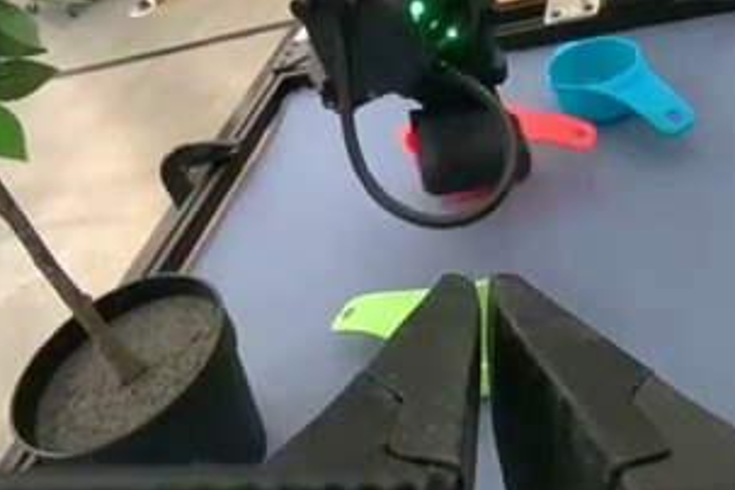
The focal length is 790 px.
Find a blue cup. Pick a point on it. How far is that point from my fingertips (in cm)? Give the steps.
Where the fingertips would meet: pixel (483, 309), depth ≈ 11.0 cm
Blue cup: pixel (605, 86), depth ≈ 58.9 cm
Forward = object depth - fingertip depth = 58.9 - 11.0 = 47.9 cm
Right of the fingertips ≈ 13.6 cm
Down from the fingertips ≈ -8.3 cm
Distance = sqrt(forward^2 + right^2 + down^2) = sqrt(47.9^2 + 13.6^2 + (-8.3)^2) = 50.5 cm
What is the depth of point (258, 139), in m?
0.803
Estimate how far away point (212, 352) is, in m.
0.400
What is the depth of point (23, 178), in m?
3.599
